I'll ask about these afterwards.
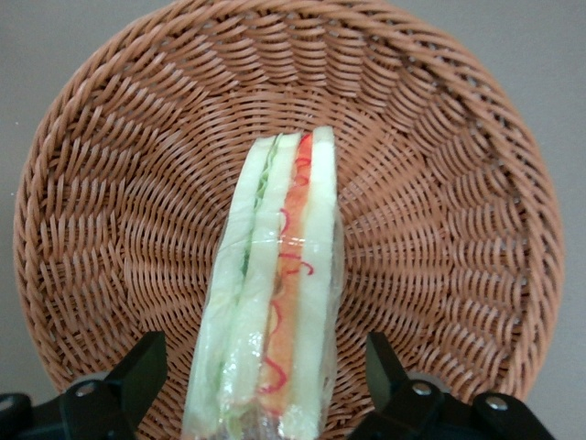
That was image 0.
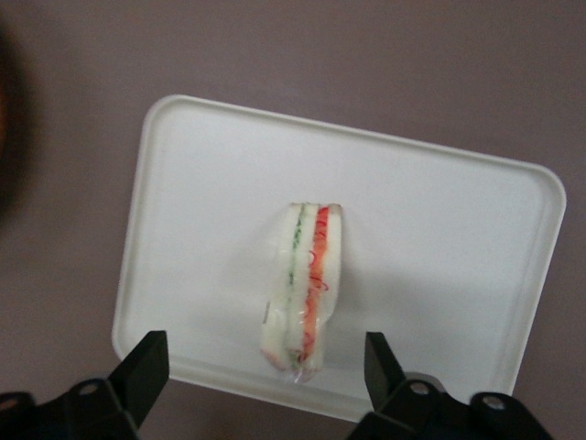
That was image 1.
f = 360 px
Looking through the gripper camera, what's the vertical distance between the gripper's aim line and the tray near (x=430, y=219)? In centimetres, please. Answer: Up: 3.0 centimeters.
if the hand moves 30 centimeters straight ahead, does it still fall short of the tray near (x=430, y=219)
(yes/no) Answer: No.
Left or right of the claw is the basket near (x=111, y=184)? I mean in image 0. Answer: Left.
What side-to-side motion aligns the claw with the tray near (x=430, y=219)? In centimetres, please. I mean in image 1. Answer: Right: 13.5 centimeters.
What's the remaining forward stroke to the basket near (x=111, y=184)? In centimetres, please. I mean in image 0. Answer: 7.6 centimeters.
